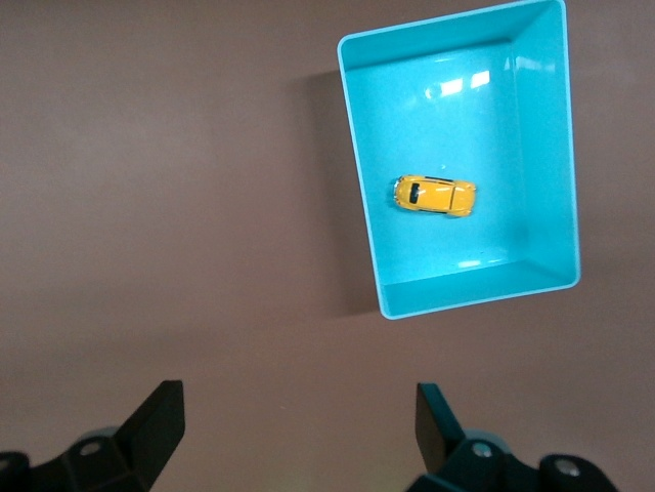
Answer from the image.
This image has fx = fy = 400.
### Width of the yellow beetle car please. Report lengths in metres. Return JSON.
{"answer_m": 0.046}

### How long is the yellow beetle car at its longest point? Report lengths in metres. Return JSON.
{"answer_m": 0.108}

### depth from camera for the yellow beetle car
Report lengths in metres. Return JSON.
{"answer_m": 0.520}

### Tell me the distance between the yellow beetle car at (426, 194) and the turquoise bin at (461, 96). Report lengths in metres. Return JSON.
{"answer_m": 0.139}

